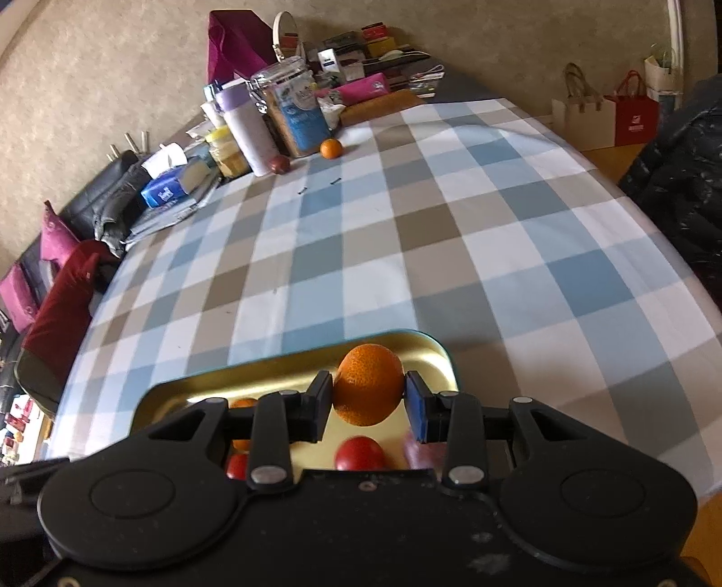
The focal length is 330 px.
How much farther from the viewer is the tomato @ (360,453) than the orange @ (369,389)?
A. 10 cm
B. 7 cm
B.
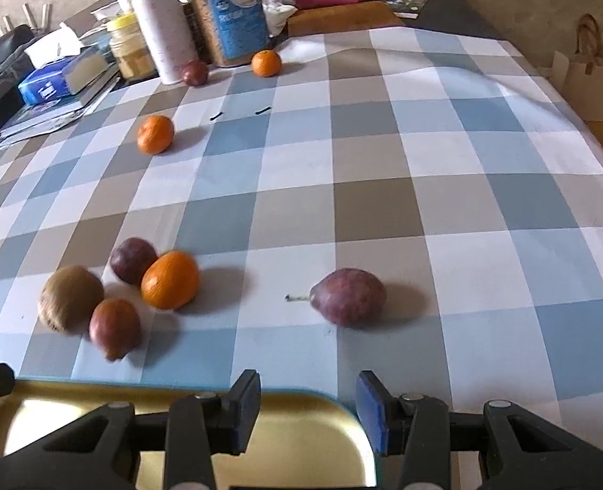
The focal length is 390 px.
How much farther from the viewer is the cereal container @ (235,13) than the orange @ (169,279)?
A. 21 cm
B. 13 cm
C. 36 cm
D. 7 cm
A.
